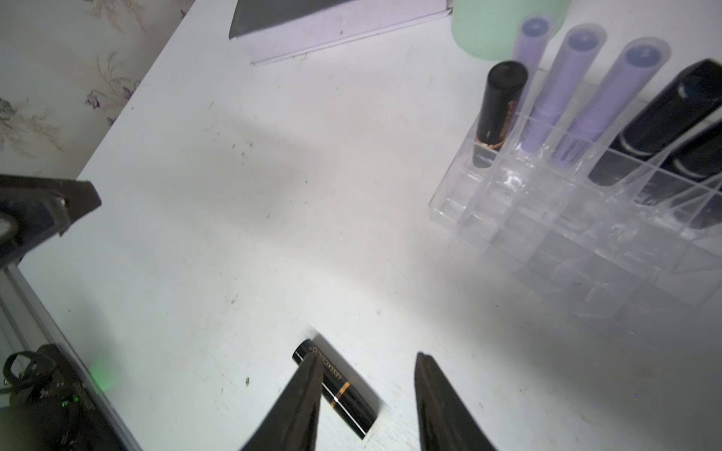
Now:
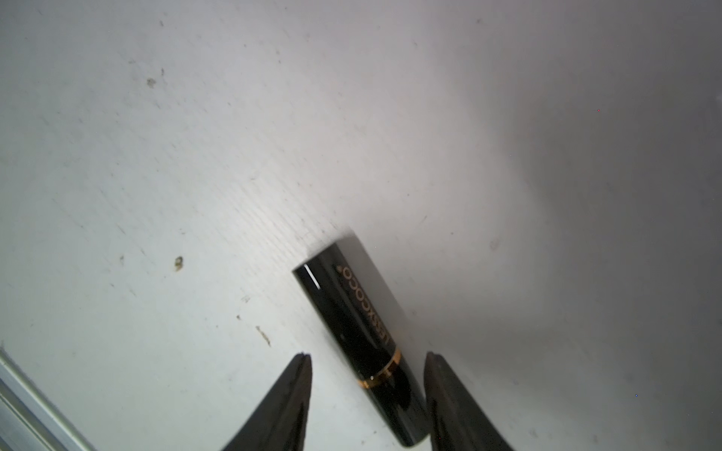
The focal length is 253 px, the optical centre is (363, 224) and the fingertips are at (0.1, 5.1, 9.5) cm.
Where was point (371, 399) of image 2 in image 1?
[336, 409]
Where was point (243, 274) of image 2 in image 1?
[276, 375]
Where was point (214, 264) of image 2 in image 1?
[263, 375]
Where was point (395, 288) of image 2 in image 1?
[344, 354]
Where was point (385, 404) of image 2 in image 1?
[344, 411]
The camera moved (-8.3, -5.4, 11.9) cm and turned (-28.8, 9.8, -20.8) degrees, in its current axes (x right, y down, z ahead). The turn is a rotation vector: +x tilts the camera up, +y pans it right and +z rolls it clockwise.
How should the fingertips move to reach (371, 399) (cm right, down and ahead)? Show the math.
Match in image 1: (336, 409)
Lens distortion: small
Without the rotation = (336, 409) rotated by (28.8, -9.8, 20.8) degrees = (265, 238)
Shift in y = 238 − 399 = -161 px
Pixels from centre = 238 − 224 = 14 px
Depth = (focal length × move down − pixels from centre × move ahead) ÷ shift = (253 × (-5.4) − 14 × 11.9) ÷ (-161) = (-1366.2 − 166.6) ÷ (-161) = -1532.8 ÷ (-161) = 9.5 cm
Right of the camera ≈ 0.3 cm
Down from the camera ≈ 6.2 cm
From the fingertips = (right, down, depth) − fingertips = (0.3, 6.2, 9.5) − (0.1, 5.1, 9.5) = (0.2, 1.1, 0.0) cm
Between the fingers? maybe
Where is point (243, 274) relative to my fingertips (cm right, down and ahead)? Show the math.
Match in image 1: (276, 375)
Lens distortion: small, but non-square pixels can throw off triangulation
Estimated depth ≈ 11.3 cm
Right of the camera = (x − centre x) × depth ÷ focal length = (243 − 363) × 11.3 ÷ 253 = -5.4 cm
Down from the camera = (y − centre y) × depth ÷ focal length = (274 − 224) × 11.3 ÷ 253 = 2.2 cm
From the fingertips = (right, down, depth) − fingertips = (-5.4, 2.2, 11.3) − (0.1, 5.1, 9.5) = (-5.5, -2.9, 1.8) cm
Between the fingers? no
